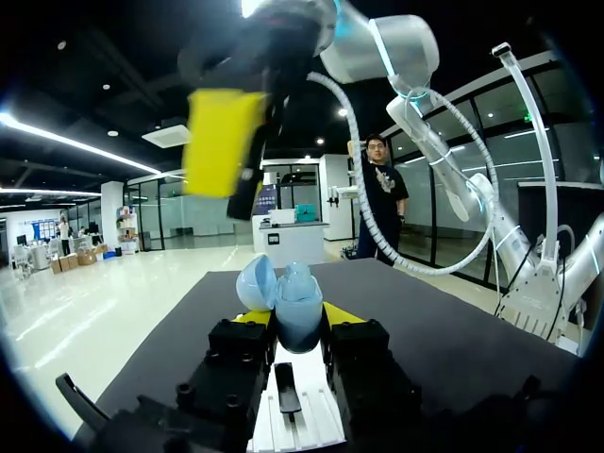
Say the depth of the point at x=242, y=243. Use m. Close to 4.88 m.
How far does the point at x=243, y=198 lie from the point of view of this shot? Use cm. 15 cm from the camera.
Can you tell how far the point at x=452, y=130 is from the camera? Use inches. Roughly 77 in.
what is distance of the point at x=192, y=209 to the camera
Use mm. 4691 mm, roughly.
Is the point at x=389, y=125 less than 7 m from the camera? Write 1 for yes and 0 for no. 1
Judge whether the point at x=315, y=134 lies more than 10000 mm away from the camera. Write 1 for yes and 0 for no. 0
